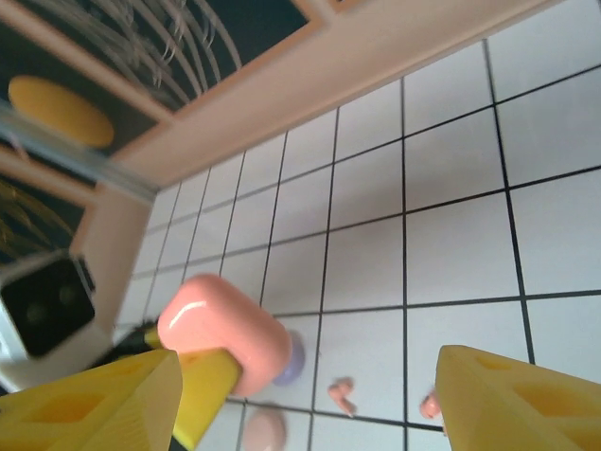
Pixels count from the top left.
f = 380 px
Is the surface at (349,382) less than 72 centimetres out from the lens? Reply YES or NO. YES
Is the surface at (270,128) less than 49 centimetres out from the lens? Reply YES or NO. NO
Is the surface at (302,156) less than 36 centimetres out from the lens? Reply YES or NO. NO
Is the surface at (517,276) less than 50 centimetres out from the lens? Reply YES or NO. YES
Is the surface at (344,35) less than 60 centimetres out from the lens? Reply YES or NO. YES
